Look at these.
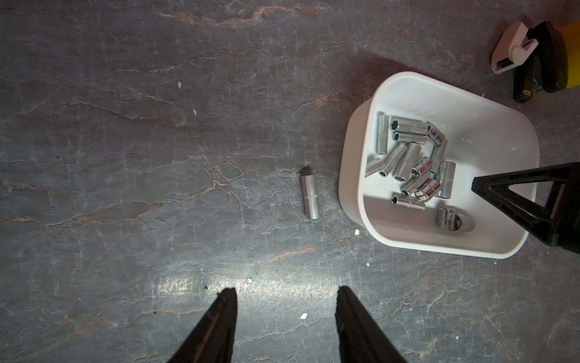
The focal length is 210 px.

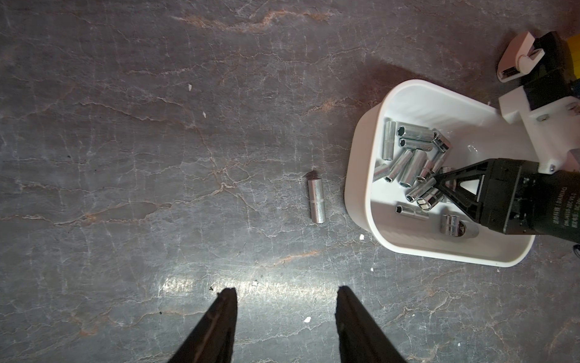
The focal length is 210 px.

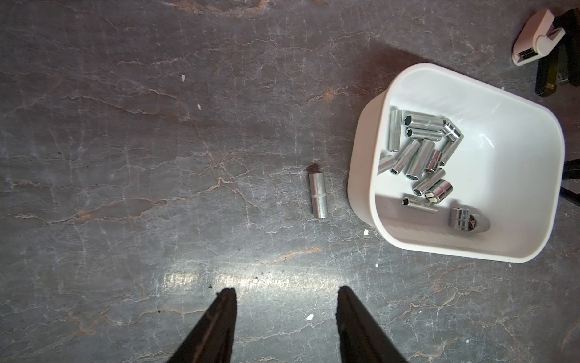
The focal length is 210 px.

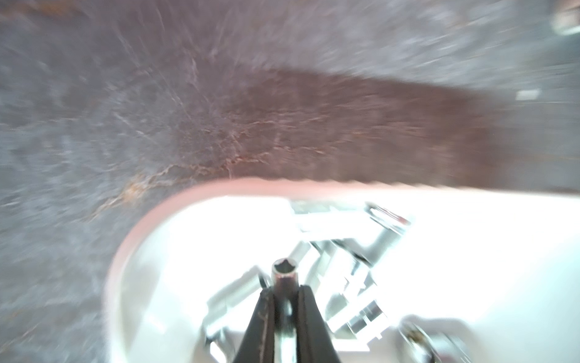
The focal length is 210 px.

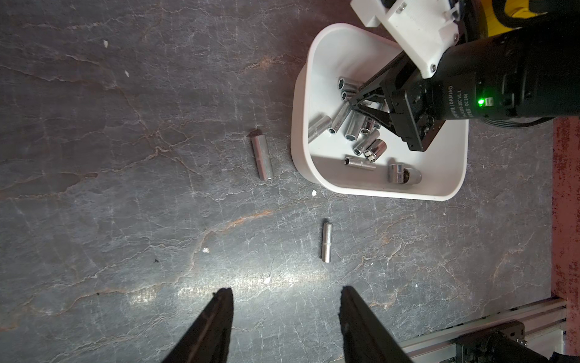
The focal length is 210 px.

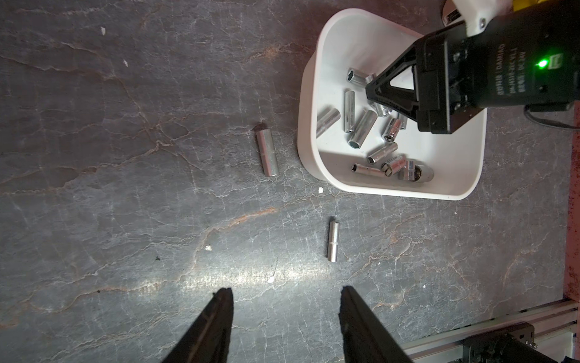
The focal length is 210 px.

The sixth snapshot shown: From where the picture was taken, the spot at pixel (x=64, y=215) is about 17 centimeters away.
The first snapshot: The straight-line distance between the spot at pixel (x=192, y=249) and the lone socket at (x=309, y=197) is 14 centimeters.
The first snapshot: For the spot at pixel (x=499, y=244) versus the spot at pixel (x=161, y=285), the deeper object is the spot at pixel (x=499, y=244).
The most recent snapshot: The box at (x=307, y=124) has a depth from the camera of 20 centimeters.
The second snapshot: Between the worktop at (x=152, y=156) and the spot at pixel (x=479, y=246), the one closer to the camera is the worktop at (x=152, y=156).
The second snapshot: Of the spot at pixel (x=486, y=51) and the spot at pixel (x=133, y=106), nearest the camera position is the spot at pixel (x=133, y=106).
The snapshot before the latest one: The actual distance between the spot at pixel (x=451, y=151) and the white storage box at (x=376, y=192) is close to 17 centimeters.
